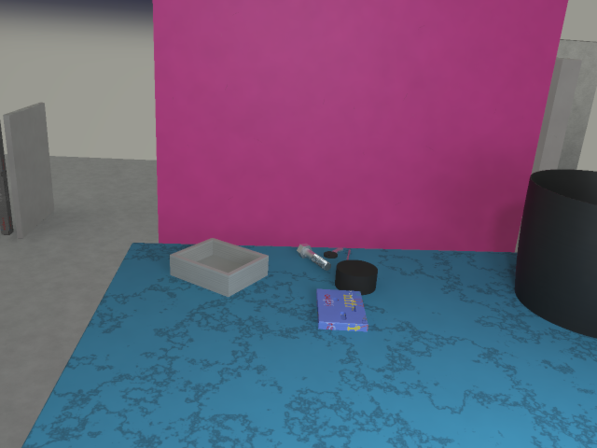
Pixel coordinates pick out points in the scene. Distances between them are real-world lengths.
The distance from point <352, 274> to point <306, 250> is 11.5 cm.
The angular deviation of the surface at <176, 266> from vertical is 0°.
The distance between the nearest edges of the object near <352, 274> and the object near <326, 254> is 6.4 cm.
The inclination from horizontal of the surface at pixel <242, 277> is 90°.
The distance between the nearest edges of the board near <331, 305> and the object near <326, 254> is 12.0 cm.
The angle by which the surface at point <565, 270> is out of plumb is 4°.
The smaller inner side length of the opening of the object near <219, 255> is 7.0 cm.
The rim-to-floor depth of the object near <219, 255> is 2.3 cm.
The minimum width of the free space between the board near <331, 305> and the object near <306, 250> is 6.6 cm.
